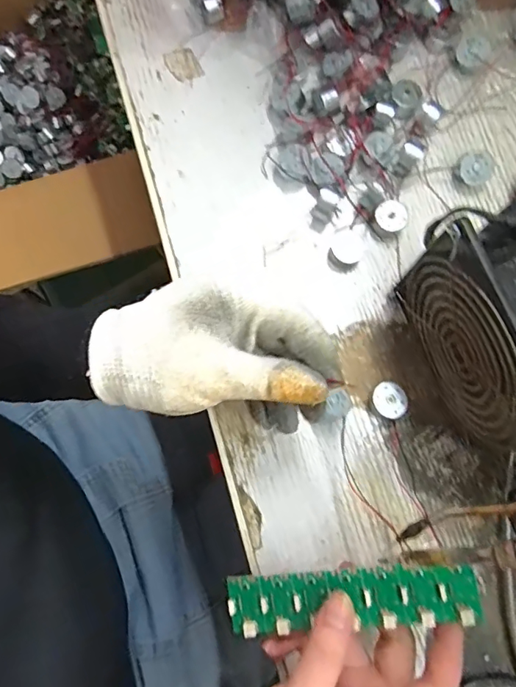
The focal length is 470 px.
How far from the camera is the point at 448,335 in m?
0.278

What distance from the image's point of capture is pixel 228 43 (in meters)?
0.367

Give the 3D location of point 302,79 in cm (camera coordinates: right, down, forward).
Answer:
(3.4, -20.2, 36.0)

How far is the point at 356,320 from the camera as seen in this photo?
340 mm

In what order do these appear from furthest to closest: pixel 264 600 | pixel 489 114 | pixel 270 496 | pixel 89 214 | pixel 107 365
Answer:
pixel 89 214, pixel 489 114, pixel 270 496, pixel 264 600, pixel 107 365

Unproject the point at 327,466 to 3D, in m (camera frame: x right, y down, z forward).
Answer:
(0.047, 0.084, 0.321)

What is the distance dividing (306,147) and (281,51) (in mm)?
78

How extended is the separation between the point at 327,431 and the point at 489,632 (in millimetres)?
161

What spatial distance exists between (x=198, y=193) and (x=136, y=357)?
6.89 inches

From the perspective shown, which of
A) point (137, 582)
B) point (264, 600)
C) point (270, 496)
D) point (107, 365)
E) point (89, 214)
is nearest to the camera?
point (107, 365)

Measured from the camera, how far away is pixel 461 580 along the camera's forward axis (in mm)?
252

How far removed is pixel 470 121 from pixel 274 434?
282 millimetres

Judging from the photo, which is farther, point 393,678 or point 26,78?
point 26,78

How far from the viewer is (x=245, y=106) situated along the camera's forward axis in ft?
1.189

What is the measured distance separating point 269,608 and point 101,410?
0.246m

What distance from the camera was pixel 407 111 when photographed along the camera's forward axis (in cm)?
35.8

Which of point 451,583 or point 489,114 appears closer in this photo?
point 451,583

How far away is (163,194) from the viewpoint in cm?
35.4

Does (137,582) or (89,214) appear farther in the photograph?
(89,214)

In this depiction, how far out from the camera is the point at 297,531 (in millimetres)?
314

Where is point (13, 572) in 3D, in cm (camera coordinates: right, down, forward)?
(-16.7, 15.7, 32.3)

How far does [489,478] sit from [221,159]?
300mm

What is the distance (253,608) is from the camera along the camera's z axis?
0.276m
